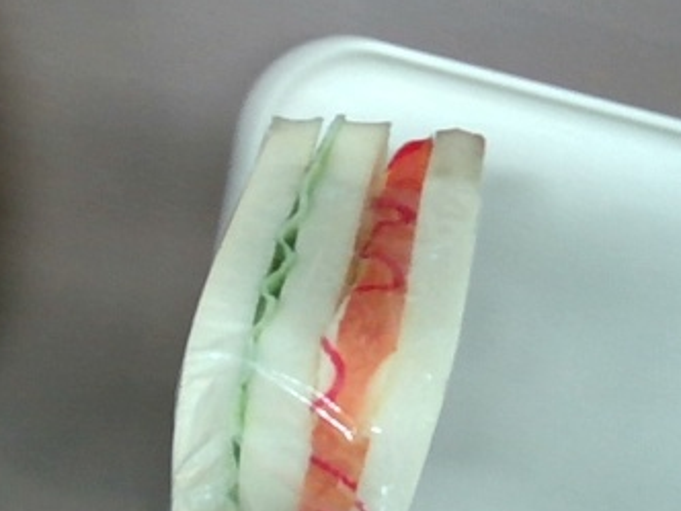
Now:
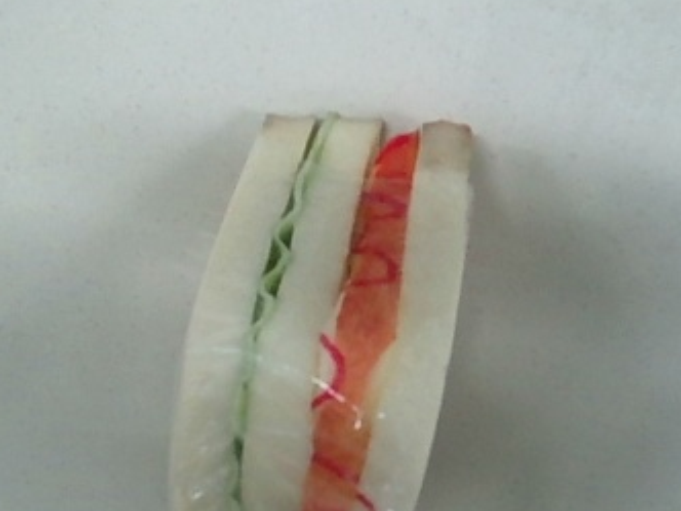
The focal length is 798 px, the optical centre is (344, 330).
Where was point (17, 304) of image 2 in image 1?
[441, 441]
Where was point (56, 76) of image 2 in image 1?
[499, 288]
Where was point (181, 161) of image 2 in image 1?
[582, 343]
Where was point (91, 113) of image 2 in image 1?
[521, 312]
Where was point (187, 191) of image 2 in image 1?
[583, 363]
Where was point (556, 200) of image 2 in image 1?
out of view
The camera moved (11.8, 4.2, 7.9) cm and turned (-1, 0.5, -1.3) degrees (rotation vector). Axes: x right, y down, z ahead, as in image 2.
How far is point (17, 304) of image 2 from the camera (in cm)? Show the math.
Same point in image 1: (441, 441)
Lens distortion: small
Corrected for the turn = (441, 441) rotated by (1, -0.5, 1.3) degrees = (431, 429)
Disparity in x = 431 − 17 = 414 px
Pixels from centre = 431 − 344 = 87 px
Depth = (focal length × move right − pixels from centre × move ahead) / disparity = (798 × 11.8 − 87 × 7.9) / 414 = (9416.4 − 687.3) / 414 = 8729.1 / 414 = 21.1 cm
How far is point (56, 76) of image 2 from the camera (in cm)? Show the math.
Same point in image 1: (499, 288)
Lens distortion: small
Corrected for the turn = (499, 288) rotated by (1, -0.5, 1.3) degrees = (493, 278)
Disparity in x = 493 − 56 = 437 px
Pixels from centre = 493 − 344 = 149 px
Depth = (focal length × move right − pixels from centre × move ahead) / disparity = (798 × 11.8 − 149 × 7.9) / 437 = (9416.4 − 1177.1) / 437 = 8239.3 / 437 = 18.9 cm
